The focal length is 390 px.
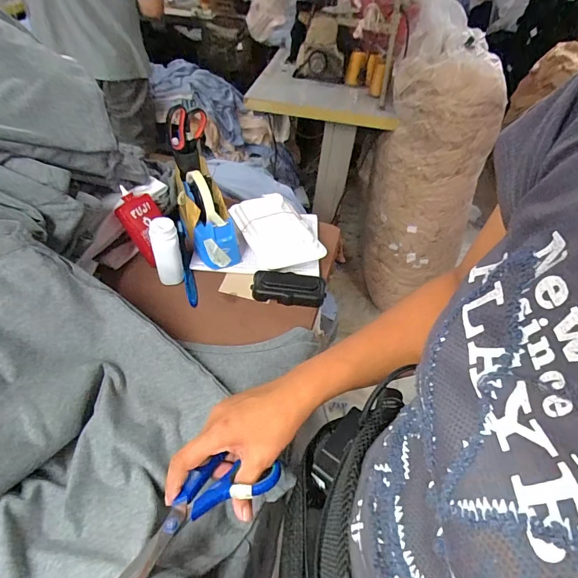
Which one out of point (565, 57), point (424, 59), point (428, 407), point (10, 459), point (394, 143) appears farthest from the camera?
point (565, 57)

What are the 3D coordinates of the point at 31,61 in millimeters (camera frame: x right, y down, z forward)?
(-331, -293, 496)

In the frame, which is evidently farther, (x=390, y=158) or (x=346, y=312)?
(x=346, y=312)

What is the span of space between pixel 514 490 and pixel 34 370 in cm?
45.5

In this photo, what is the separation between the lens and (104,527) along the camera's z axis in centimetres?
34.6

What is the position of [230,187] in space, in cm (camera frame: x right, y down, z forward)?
(-13.4, -23.3, 88.9)

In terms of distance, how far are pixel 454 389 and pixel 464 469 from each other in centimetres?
3.8

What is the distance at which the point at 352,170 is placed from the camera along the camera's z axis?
174.1cm

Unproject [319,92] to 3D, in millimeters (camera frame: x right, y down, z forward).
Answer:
(110, -697, 1370)

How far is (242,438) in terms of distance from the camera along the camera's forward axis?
0.33 meters

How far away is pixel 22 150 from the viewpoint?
1.487 ft

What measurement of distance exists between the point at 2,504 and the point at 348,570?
0.30m

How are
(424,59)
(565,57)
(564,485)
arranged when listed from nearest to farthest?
1. (564,485)
2. (424,59)
3. (565,57)

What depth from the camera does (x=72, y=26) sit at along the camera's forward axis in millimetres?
1328

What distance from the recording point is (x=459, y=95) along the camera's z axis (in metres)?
1.10

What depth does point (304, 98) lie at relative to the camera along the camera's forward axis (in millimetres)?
1333

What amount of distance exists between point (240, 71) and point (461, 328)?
6.469 ft

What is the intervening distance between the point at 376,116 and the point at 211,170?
681 millimetres

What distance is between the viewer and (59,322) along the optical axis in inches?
17.00

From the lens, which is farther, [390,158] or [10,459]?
[390,158]

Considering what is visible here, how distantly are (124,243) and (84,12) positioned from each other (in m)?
1.20

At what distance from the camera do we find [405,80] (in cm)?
114.7

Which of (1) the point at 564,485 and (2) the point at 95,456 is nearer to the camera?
(1) the point at 564,485
